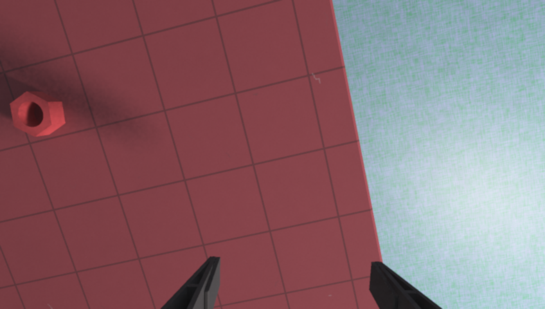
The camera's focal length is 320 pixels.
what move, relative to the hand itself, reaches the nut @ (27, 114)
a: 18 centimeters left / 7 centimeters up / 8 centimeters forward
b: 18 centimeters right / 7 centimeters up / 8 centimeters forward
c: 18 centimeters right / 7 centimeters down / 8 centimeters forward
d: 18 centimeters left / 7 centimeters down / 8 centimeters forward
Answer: a
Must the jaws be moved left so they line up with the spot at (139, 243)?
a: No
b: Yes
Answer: b
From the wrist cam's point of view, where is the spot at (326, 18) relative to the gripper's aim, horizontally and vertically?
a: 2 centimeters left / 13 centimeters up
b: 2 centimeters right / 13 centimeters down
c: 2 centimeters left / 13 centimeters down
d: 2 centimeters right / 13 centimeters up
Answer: d
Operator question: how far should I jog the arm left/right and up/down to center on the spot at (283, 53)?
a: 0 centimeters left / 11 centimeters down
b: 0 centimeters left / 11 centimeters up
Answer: b
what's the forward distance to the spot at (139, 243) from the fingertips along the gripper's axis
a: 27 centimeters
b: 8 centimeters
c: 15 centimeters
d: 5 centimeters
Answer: b
